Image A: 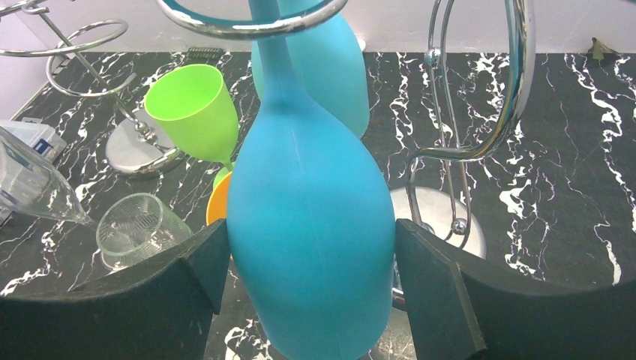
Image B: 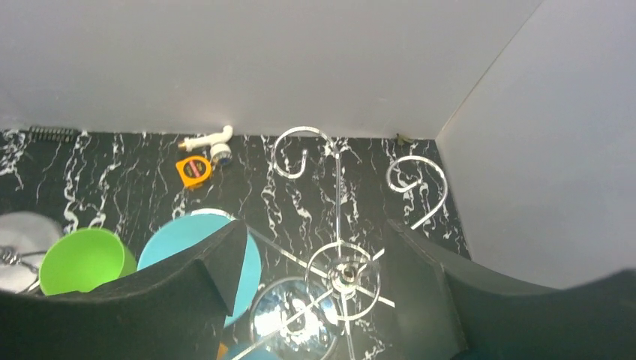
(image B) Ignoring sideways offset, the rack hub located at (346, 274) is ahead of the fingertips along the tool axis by 15 cm.
